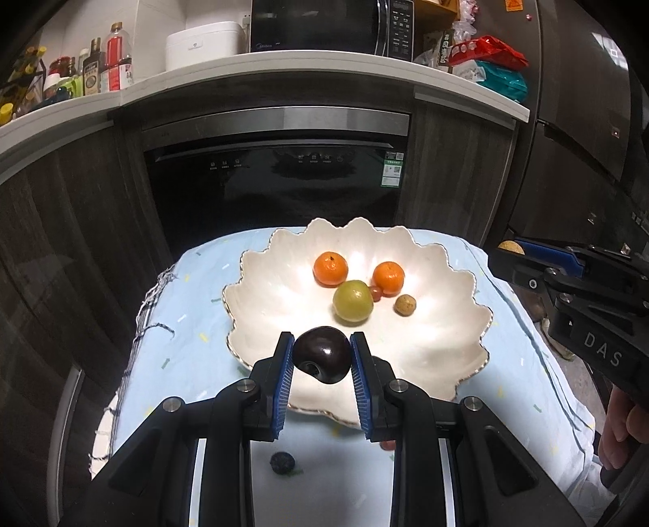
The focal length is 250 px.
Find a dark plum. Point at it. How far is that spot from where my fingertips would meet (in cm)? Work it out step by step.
Where the fingertips would meet: at (320, 341), depth: about 13.1 cm
Dark plum: at (323, 350), depth: about 10.5 cm
Forward = object depth - fingertip depth = 10.5 - 13.1 = -2.6 cm
Right of the fingertips: about 0.1 cm
Down from the fingertips: about -0.3 cm
Straight-line distance = sqrt(forward^2 + right^2 + down^2) = sqrt((-2.6)^2 + 0.1^2 + (-0.3)^2) = 2.6 cm
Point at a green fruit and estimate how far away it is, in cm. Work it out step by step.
Position in the image: (352, 297)
Opposite edges: (347, 281), (358, 322)
Span in pixels = sqrt((358 - 347)^2 + (322 - 281)^2) = 42 px
Actual span: about 4.8 cm
Distance from the camera = focal length * actual span / span in pixels = 250 * 4.8 / 42 = 28.6 cm
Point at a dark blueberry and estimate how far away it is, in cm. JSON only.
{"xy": [282, 461], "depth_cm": 16.4}
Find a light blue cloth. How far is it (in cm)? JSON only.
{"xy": [341, 483], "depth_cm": 15.7}
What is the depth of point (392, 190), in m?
0.534
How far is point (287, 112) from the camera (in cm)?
40.0
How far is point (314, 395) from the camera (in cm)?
20.5
